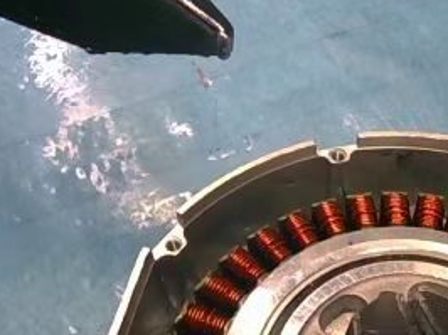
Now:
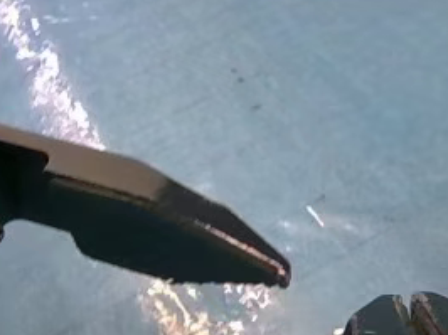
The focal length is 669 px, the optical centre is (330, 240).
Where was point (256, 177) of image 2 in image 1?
[266, 6]
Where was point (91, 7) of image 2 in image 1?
out of view
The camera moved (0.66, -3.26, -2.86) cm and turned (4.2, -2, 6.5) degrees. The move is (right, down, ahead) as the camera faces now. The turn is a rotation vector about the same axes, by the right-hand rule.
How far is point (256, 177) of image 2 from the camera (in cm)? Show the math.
Match in image 1: (266, 6)
Lens distortion: small
Without the rotation = (266, 6) rotated by (-4.2, 2, -6.5) degrees = (268, 67)
Shift in y = 67 - 177 = -110 px
Pixels from centre = 67 - 240 = -173 px
Depth = (focal length * move down - pixels from centre * move ahead) / shift = (669 * (-3.26) - (-173) * (-2.86)) / (-110) = (-2180.94 - 494.78) / (-110) = -2675.72 / (-110) = 24.3 cm
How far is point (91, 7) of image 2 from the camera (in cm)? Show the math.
Match in image 1: out of view, so can't triangulate
Depth by eye: about 31.8 cm
